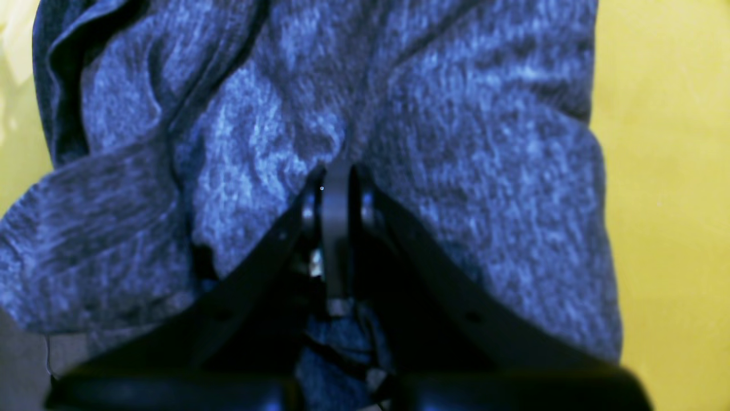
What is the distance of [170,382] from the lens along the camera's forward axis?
0.119 feet

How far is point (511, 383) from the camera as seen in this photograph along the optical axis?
0.037m

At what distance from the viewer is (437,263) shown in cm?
7.4

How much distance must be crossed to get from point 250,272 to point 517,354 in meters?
0.055

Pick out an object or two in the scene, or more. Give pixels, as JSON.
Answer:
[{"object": "creased T-shirt", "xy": [468, 172]}]

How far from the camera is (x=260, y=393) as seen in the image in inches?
1.46

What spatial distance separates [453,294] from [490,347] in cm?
1.4

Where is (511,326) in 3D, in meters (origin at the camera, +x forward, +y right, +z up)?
(0.058, 0.027, -0.022)

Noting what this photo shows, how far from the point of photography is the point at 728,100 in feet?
0.391

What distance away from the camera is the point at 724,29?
0.118 metres

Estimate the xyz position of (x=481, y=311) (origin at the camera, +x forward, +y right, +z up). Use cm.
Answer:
(6.1, 2.3, -2.1)

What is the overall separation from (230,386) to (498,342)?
0.139ft

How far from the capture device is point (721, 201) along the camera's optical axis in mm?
123

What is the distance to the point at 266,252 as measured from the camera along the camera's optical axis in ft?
0.256
